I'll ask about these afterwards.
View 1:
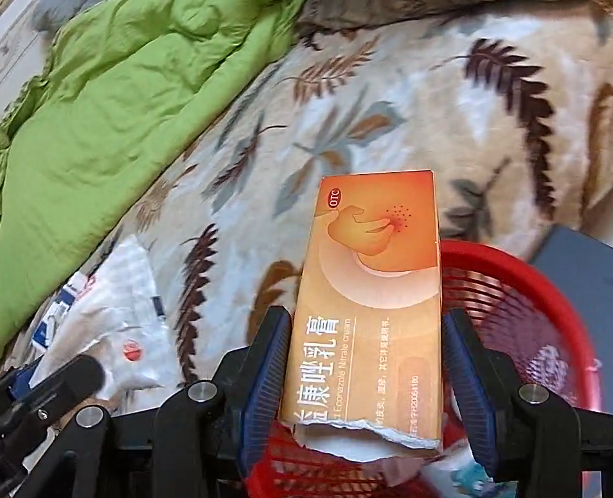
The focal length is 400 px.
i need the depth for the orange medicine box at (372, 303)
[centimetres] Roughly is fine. I'd say 12 cm.
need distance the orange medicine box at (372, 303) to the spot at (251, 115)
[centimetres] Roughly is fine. Just about 54 cm.
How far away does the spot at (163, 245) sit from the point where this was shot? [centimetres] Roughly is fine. It's 52 cm away.
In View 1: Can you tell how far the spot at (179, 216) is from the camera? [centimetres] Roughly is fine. The depth is 54 cm.
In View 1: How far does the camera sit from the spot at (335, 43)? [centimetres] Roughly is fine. The camera is 58 cm from the spot at (335, 43).
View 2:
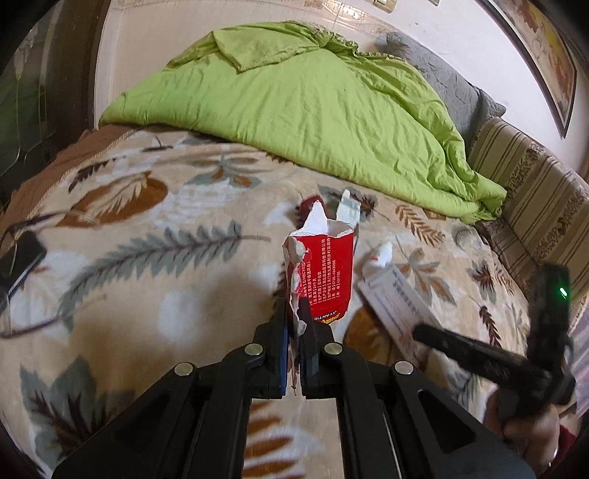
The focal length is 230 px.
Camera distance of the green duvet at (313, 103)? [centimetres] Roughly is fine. Approximately 46 cm.
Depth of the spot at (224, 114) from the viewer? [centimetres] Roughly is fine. I'd estimate 40 cm.
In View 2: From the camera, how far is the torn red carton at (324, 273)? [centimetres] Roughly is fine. The torn red carton at (324, 273) sits about 14 cm away.
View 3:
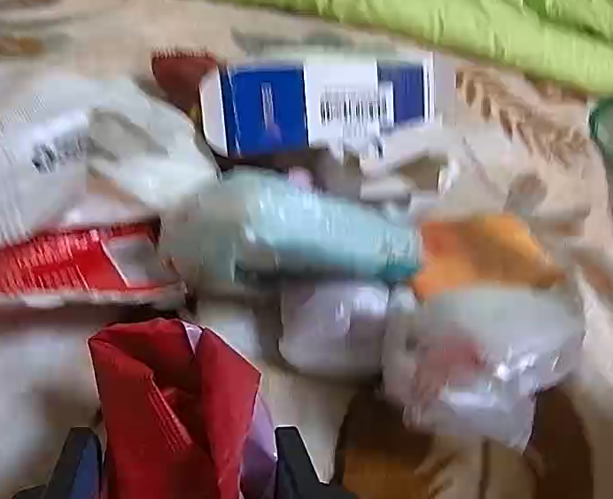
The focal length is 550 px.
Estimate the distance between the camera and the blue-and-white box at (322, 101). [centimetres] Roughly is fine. 22 cm, roughly.
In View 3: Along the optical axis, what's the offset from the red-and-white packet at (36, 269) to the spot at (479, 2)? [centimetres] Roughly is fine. Just about 37 cm.
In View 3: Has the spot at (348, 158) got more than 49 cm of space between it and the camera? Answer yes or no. No.
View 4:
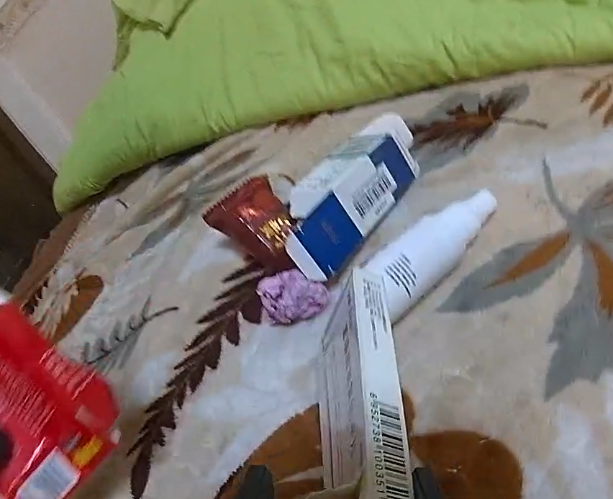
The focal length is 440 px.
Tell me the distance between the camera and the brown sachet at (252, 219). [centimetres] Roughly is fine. Its depth is about 27 cm.
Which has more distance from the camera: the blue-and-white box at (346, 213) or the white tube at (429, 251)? I'd go with the blue-and-white box.
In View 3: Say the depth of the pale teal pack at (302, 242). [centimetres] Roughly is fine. It's roughly 15 cm from the lens.
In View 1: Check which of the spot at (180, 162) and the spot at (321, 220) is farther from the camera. Probably the spot at (180, 162).
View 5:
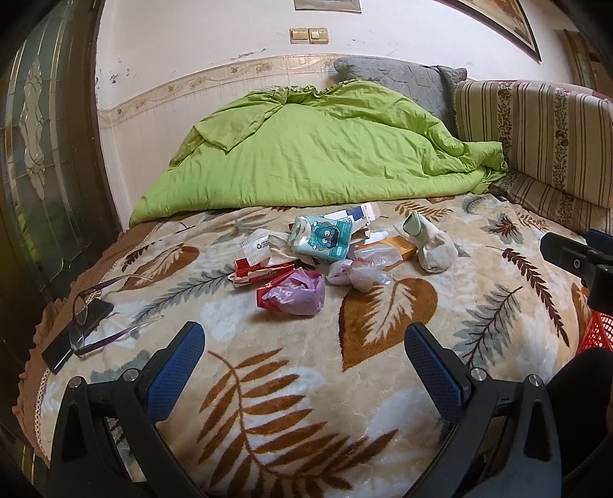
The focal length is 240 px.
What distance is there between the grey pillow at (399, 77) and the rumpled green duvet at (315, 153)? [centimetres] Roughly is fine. Approximately 60 cm.
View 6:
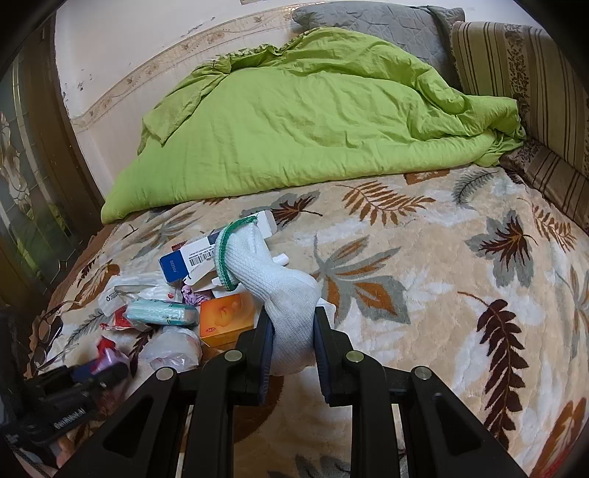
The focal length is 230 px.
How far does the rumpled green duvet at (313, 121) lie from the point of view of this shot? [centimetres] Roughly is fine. Maybe 46 cm.
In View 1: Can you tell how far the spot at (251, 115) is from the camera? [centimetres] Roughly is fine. Its depth is about 60 cm.
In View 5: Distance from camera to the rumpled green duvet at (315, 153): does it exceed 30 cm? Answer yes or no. Yes.
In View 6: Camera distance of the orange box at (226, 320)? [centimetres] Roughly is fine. Depth: 21 cm.
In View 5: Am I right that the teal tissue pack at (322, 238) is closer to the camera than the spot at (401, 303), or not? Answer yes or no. No.
